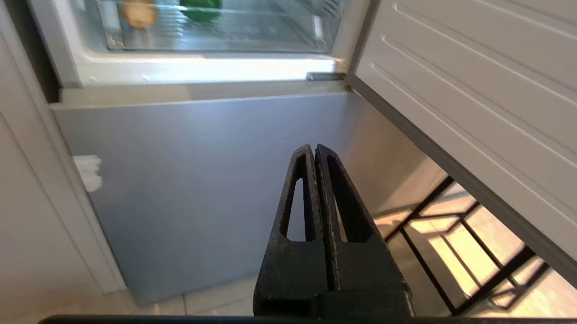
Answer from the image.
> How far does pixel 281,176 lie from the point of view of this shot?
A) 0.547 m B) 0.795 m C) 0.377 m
B) 0.795 m
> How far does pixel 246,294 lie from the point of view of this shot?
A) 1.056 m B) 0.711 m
A) 1.056 m
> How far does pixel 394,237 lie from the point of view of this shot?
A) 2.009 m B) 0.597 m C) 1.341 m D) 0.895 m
C) 1.341 m
